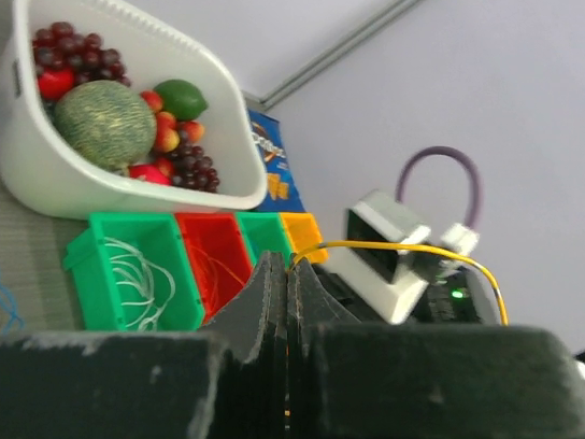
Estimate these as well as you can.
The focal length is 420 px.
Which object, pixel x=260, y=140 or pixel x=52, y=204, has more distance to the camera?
pixel x=260, y=140
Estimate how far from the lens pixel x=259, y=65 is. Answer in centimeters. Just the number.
97.7
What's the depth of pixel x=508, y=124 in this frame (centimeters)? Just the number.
79.5
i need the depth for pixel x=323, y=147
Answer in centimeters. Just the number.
101.9
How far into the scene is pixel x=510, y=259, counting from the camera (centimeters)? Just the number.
78.0
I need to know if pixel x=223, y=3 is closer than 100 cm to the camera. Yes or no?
Yes
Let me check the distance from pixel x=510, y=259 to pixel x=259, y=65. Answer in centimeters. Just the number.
67.8
